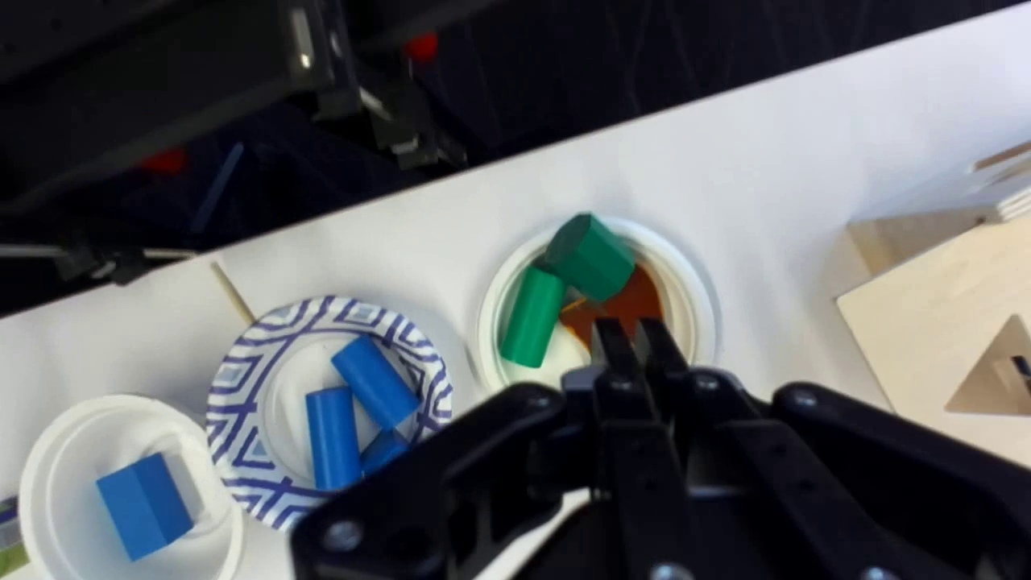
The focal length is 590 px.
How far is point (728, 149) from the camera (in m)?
0.383
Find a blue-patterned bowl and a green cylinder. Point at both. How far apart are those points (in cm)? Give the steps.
Blue-patterned bowl: pixel (277, 367), depth ≈ 39.1 cm
Green cylinder: pixel (542, 288), depth ≈ 37.2 cm
Difference across the image ≈ 18.2 cm
Depth difference = 39.1 - 37.2 = 1.9 cm
Total distance = √(difference across the image² + depth difference²) = √(18.2² + 1.9²) = 18.3 cm
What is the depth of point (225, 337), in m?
0.427
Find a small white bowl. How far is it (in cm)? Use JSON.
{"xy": [689, 304], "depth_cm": 37.9}
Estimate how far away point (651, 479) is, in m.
0.090
